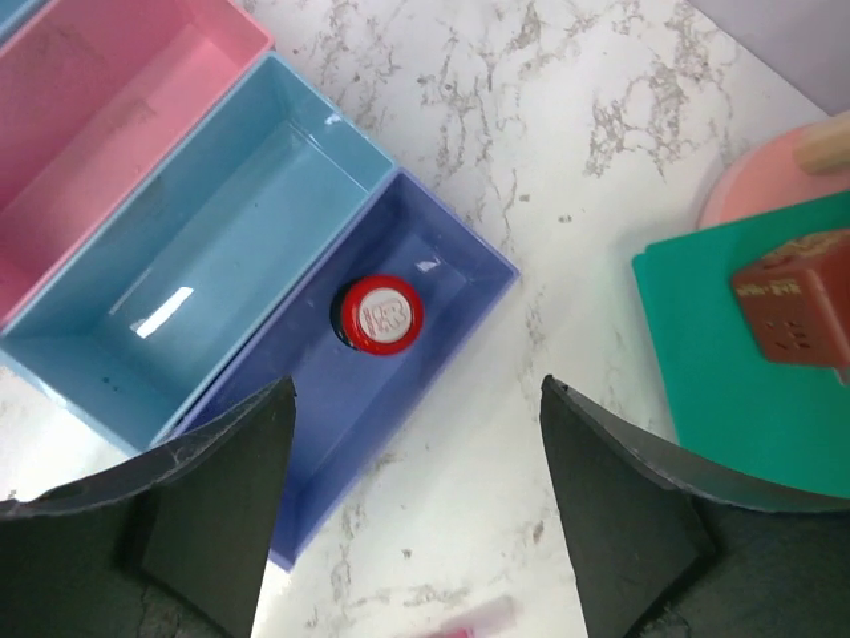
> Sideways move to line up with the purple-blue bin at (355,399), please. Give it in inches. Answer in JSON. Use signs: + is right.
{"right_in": -1.4}
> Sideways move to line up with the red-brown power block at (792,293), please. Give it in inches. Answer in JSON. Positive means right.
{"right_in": 7.5}
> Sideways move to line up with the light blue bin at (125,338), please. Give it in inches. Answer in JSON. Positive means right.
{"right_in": -6.1}
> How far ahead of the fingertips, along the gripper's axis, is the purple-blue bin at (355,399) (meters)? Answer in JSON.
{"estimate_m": 0.077}
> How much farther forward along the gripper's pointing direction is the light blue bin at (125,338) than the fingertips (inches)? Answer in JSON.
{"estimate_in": 3.6}
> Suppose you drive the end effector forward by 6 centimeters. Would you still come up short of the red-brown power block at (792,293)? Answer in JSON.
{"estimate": true}
